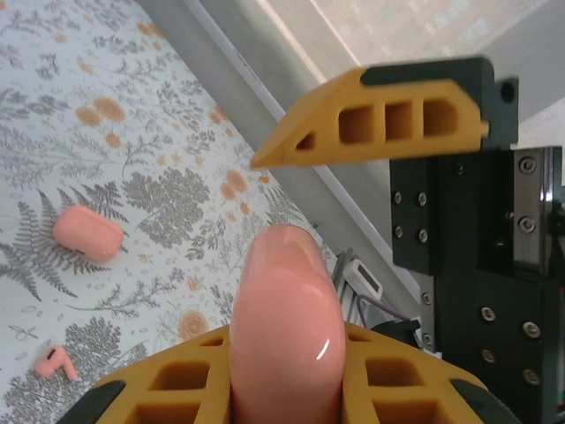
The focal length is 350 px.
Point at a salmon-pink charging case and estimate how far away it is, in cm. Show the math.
Position in the image: (81, 230)
Edge pixels: (79, 252), (98, 214)
Apparent span = √((98 - 79)² + (252 - 214)²) = 42 px
Actual span ≈ 4.0 cm
Distance from the camera = focal length × actual span / apparent span = 350 × 4.0 / 42 = 33.3 cm
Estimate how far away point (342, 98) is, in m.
0.10
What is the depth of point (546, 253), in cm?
11.4
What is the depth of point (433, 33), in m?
0.63
